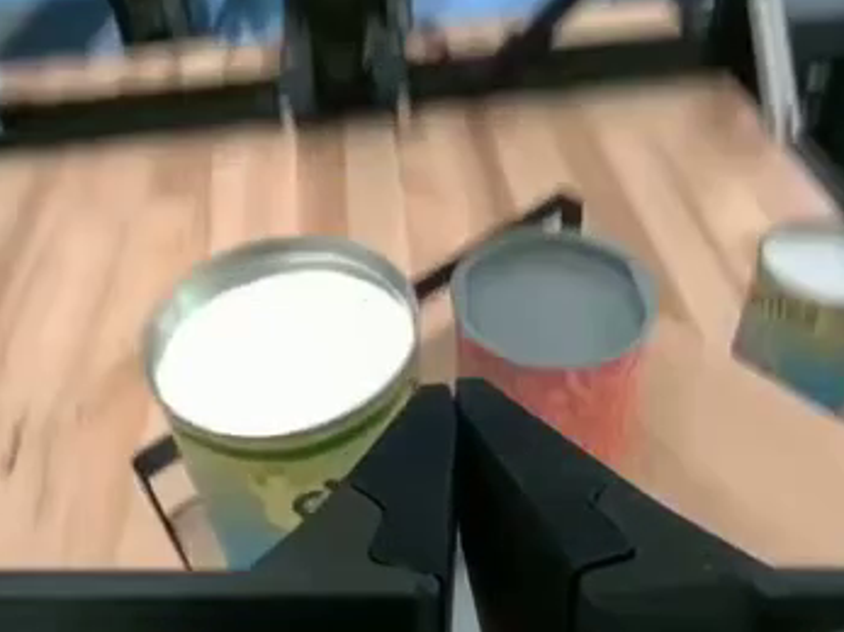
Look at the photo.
1. left shift needed to align gripper with the can at pixel (283,329)?
yes
2. Give the along-axis distance from the fingertip plane to the can at pixel (283,329).
8.2 cm
